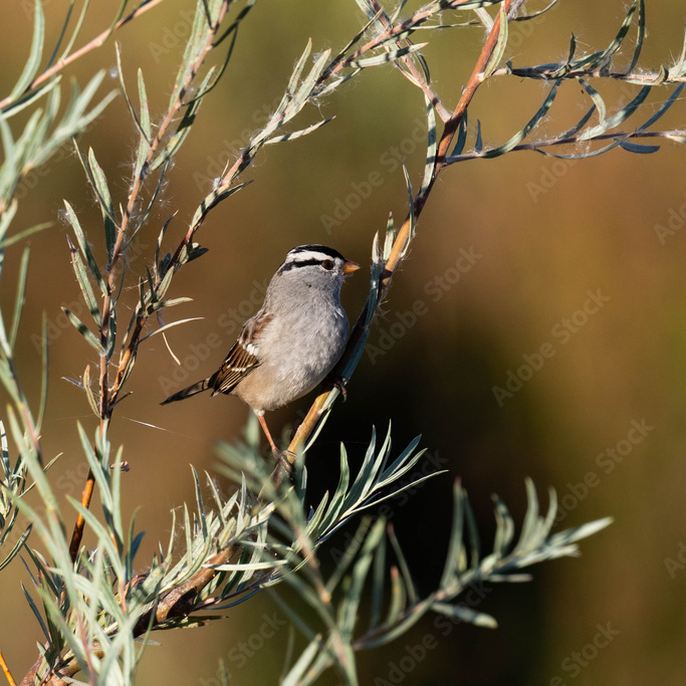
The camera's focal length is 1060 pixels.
**Give the depth of the bird perched on branch located at (287, 335) relative to the camera. Measure in cm. Answer in a sentence.**
From the lens, the bird perched on branch located at (287, 335) is about 44.4cm away.

**how far the surface at (640, 564) from the bird perched on branch located at (287, 335)
Measure in cm. Answer in a sentence.**
The 3D distance between the surface at (640, 564) and the bird perched on branch located at (287, 335) comes to 20.9cm.

**I'd like the distance from the camera to the surface at (640, 564). Measure in cm. Answer in a sentence.**
In this image, the depth of the surface at (640, 564) is roughly 50.6cm.

**If I'm looking through this camera, how far away is the surface at (272, 75), in cm? Tell me briefly.**
The surface at (272, 75) sits 49.0cm from the camera.

